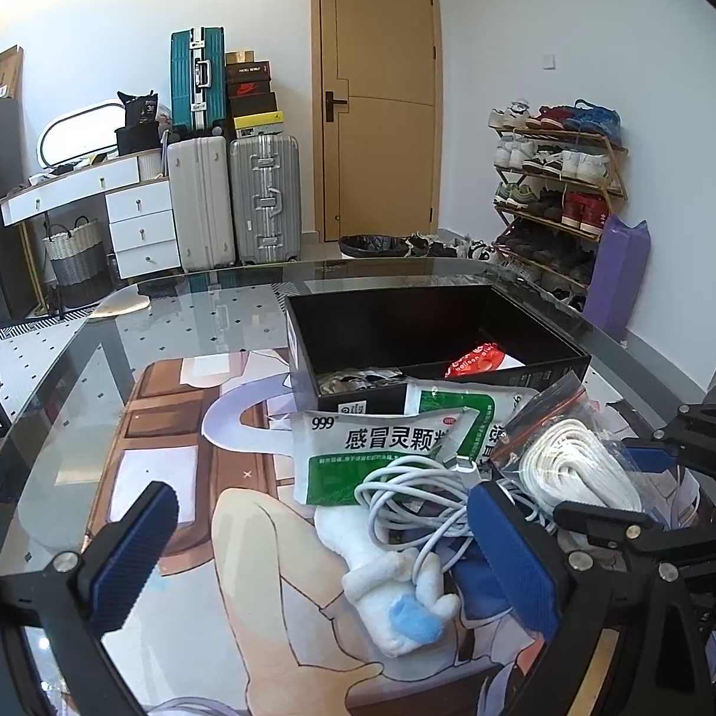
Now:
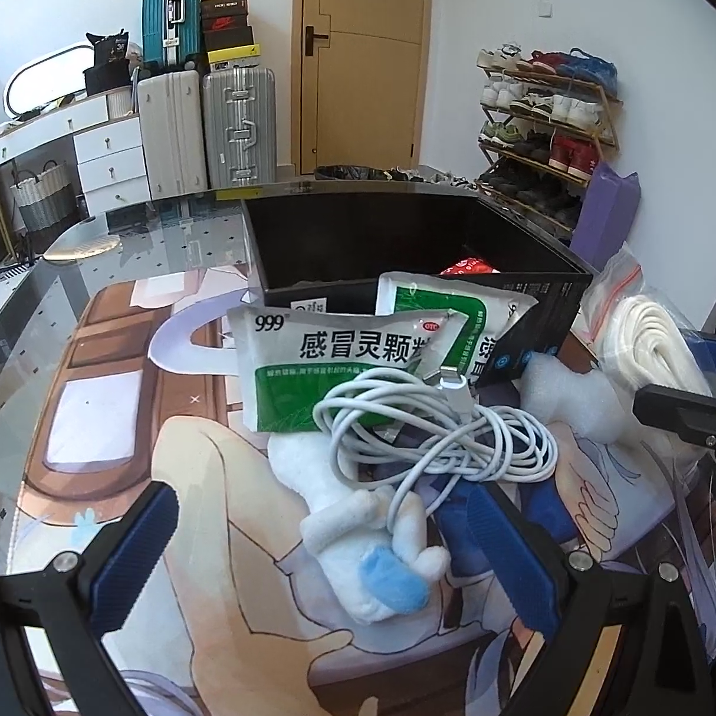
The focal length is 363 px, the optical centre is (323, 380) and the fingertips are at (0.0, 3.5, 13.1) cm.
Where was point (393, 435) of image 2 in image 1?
[418, 507]
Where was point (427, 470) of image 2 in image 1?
[445, 535]
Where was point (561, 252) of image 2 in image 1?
[564, 335]
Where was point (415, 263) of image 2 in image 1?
[436, 347]
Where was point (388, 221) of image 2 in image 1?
[413, 313]
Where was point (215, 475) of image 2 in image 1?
[268, 540]
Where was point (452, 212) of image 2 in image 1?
[469, 300]
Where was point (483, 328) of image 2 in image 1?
[492, 419]
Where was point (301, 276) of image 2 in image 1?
[336, 366]
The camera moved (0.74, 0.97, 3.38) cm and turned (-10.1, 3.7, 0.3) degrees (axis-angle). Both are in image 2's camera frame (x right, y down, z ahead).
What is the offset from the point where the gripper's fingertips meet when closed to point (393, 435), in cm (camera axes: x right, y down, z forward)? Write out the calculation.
In image 1: (418, 507)
Lens distortion: small
Corrected for the turn = (418, 507) rotated by (10.1, -3.7, -0.3) degrees = (390, 437)
Parallax in x = 390 - 393 = -3 px, too small to triangulate
Depth: about 14.1 cm
Right of the camera = (x - centre x) * depth / focal length = (393 - 323) * 14.1 / 363 = 2.7 cm
Down from the camera = (y - centre y) * depth / focal length = (435 - 380) * 14.1 / 363 = 2.1 cm
Offset = (right, down, depth) - fingertips = (2.7, 2.1, 14.1) - (0.0, 3.5, 13.1) = (2.7, -1.4, 1.0) cm
Between the fingers? maybe
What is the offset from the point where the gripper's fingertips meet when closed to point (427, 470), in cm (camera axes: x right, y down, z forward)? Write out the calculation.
In image 1: (445, 535)
Lens distortion: too large to triangulate
Depth: about 14.2 cm
Right of the camera: about 4.3 cm
Down from the camera: about 3.7 cm
Offset = (right, down, depth) - fingertips = (4.3, 3.7, 14.2) - (0.0, 3.5, 13.1) = (4.3, 0.2, 1.1) cm
Between the fingers? maybe
